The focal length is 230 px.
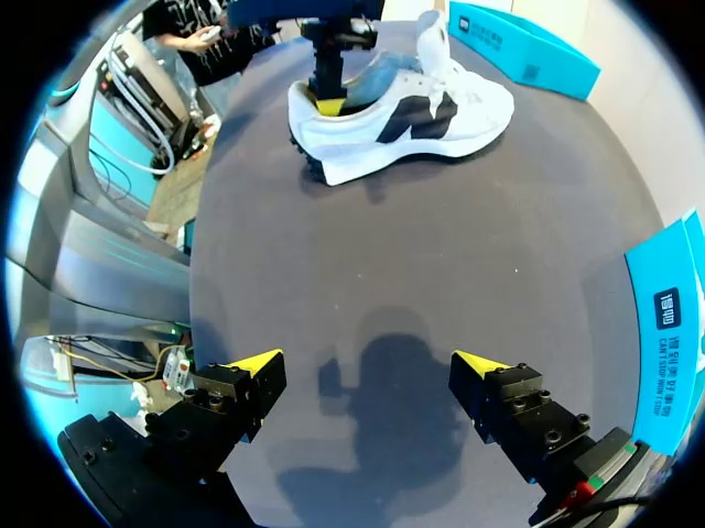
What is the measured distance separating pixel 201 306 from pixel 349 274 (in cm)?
20.6

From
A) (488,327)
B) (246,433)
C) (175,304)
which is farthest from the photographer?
(175,304)

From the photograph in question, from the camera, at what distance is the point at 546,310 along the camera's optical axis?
19.5cm

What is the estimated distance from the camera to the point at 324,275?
9.23 inches

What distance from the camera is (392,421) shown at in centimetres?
18.9

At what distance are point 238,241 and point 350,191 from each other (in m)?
0.15

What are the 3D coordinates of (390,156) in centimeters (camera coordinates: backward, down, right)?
(-23.4, -12.6, 2.5)

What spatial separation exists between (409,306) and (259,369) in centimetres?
15.9

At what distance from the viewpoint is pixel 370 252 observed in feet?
0.77

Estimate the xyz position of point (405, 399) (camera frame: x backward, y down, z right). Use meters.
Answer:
(-0.194, 0.123, 0.036)

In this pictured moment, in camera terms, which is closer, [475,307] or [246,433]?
[246,433]

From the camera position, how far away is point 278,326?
226mm

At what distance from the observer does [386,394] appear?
197mm

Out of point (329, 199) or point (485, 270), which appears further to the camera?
point (329, 199)

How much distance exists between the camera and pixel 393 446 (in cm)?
18.1

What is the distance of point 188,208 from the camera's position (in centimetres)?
130.5

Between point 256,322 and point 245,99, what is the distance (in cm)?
50.0

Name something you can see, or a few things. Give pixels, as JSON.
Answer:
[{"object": "blue box", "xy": [666, 330]}]
